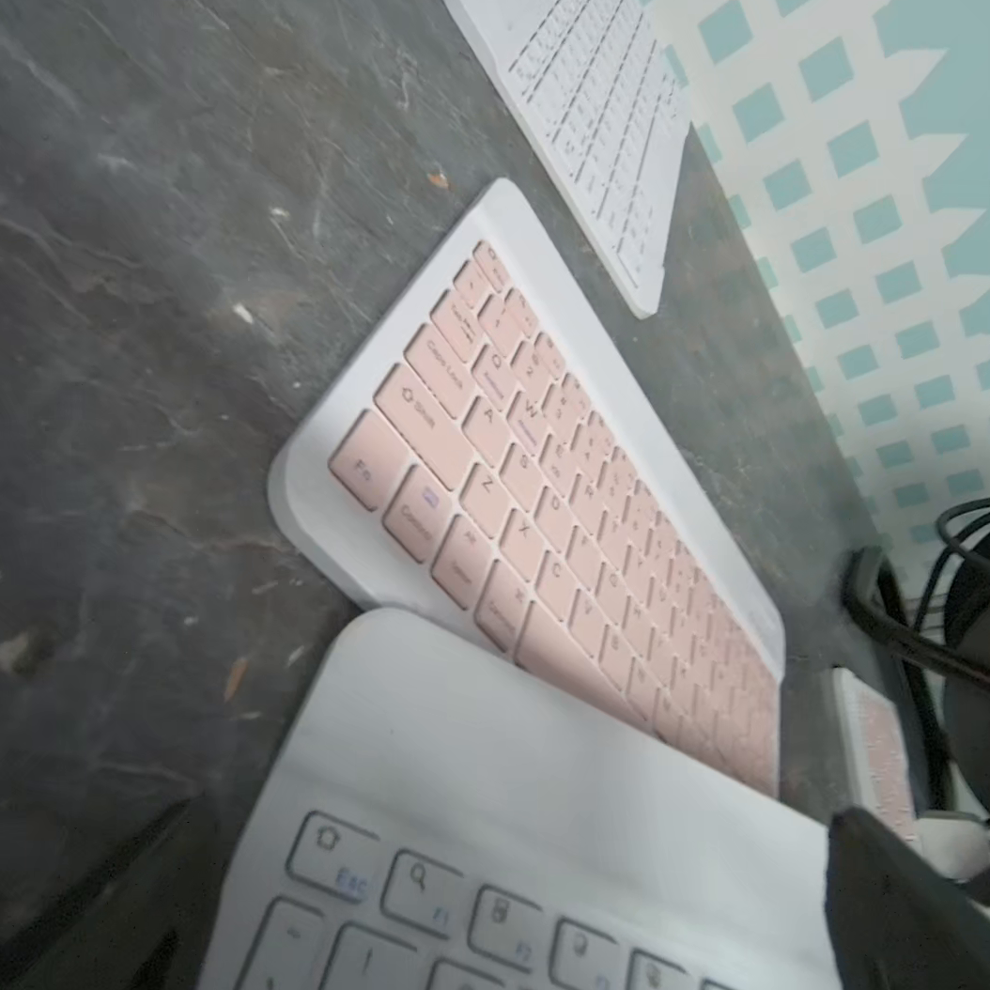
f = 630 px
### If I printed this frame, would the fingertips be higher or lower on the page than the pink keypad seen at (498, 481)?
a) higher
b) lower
b)

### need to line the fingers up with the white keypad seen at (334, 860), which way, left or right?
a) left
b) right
a)

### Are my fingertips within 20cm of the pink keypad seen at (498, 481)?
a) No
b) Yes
b)

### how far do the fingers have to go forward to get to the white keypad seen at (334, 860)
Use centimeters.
0.8cm.

